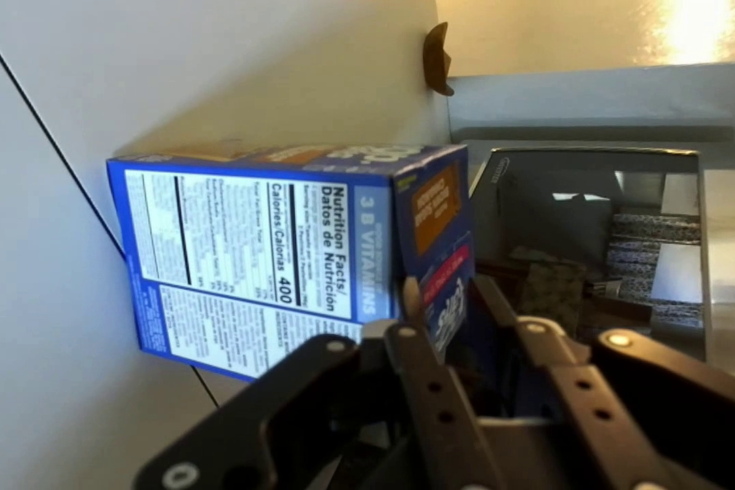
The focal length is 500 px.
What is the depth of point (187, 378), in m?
0.279
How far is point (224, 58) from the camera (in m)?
0.275
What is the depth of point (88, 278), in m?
0.220
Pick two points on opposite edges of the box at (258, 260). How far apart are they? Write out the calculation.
Real span ≈ 15.5 cm
Edges: (129, 271), (471, 242)
Apparent span = √((471 − 129)² + (271 − 242)²) = 343 px
